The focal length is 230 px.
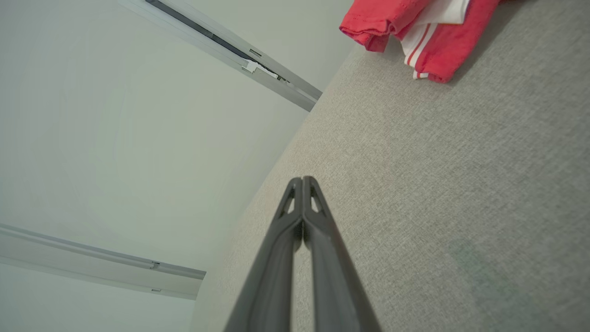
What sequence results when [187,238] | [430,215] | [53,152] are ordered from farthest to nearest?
[187,238] → [53,152] → [430,215]

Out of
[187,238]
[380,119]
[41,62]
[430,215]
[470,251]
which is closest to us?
[470,251]

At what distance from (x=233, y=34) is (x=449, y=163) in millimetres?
646

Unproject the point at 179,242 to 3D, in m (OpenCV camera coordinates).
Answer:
(-0.523, 0.363, 1.033)

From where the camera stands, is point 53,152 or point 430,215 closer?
point 430,215

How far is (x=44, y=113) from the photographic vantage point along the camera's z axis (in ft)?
2.16

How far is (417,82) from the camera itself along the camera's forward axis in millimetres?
209

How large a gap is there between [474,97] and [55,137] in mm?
1046

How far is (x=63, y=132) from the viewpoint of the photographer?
27.48 inches

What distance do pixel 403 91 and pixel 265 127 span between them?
0.60 metres

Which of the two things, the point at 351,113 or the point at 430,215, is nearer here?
the point at 430,215

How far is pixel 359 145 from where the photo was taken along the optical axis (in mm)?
244

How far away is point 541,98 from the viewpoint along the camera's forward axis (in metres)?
0.12

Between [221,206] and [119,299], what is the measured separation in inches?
22.85

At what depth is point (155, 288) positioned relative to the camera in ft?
3.48

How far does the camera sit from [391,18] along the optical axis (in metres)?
0.16

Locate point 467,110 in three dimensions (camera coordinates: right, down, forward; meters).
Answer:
(0.124, -0.037, 0.160)

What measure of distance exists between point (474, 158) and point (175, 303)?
50.69 inches

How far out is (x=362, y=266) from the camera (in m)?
0.18

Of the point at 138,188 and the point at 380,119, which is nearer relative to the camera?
the point at 380,119

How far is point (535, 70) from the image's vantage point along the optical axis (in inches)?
5.10

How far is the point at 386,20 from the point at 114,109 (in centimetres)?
80.7

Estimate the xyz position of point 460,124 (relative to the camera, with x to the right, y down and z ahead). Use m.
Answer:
(0.119, -0.028, 0.160)
